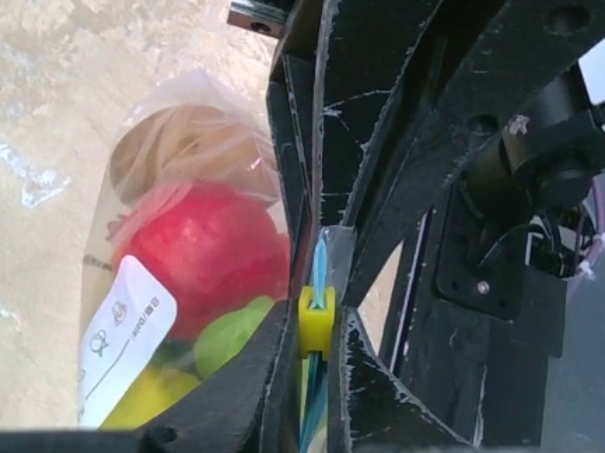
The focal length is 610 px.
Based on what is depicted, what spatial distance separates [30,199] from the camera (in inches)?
15.56

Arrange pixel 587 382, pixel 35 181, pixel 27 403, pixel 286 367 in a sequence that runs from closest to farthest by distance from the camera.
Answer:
1. pixel 286 367
2. pixel 27 403
3. pixel 35 181
4. pixel 587 382

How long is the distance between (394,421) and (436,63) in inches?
2.98

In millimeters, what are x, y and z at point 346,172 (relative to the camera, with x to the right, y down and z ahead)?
(10, -12, 138)

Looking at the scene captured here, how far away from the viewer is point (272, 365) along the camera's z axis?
10.1 centimetres

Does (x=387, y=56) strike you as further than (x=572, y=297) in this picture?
No

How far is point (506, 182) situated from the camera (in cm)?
41.7

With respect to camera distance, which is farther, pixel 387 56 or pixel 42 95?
pixel 42 95

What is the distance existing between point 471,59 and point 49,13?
0.42m

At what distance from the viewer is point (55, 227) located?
0.39m

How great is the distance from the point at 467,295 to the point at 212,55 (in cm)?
26.9

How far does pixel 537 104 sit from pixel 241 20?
0.26 m

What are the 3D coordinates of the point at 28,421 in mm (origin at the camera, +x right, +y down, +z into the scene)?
(-150, 108, 346)

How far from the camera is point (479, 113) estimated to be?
12.7 cm

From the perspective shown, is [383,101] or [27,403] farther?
[27,403]

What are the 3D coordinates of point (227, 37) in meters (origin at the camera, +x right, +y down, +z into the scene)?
(-0.059, -0.152, 0.488)

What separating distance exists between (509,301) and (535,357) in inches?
1.78

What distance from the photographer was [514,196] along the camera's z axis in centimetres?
42.0

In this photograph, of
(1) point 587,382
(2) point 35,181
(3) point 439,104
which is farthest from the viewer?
(1) point 587,382

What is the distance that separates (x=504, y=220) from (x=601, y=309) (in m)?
0.12

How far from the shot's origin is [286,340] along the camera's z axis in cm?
11.4

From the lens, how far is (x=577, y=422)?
42.5cm

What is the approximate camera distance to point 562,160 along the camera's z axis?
0.36 meters
